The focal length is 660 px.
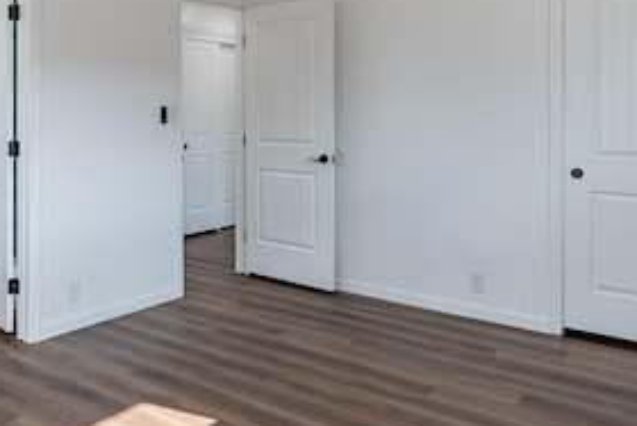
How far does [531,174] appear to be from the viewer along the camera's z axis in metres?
4.48

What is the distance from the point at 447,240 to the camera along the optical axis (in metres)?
4.77

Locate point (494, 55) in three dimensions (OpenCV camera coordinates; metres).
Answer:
(1.09, -1.03, 4.46)

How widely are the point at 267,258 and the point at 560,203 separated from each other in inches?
82.9

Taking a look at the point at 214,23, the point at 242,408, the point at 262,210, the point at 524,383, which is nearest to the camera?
the point at 242,408

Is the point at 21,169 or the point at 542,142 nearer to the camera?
the point at 21,169

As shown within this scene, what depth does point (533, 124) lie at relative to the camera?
4425 mm

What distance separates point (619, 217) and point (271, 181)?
89.1 inches

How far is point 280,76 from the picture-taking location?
16.7 feet

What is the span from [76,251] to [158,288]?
2.61ft

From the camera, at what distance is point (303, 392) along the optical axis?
337cm

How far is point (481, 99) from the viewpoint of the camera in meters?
4.54

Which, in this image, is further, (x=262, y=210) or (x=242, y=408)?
(x=262, y=210)

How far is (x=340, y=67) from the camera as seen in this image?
16.3 ft

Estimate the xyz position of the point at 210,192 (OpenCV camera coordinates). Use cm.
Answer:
(-120, -23, 715)

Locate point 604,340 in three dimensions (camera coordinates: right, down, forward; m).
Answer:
(1.58, 0.69, 4.47)

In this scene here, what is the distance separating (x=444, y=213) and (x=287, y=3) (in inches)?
74.6

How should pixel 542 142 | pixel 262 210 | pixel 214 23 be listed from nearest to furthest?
pixel 542 142, pixel 262 210, pixel 214 23

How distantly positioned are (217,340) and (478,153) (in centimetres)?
207

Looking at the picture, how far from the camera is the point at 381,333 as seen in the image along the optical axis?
4302 millimetres

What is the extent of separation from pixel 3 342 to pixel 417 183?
289cm

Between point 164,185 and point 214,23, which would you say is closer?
point 164,185

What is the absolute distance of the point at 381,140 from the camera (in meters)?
4.89
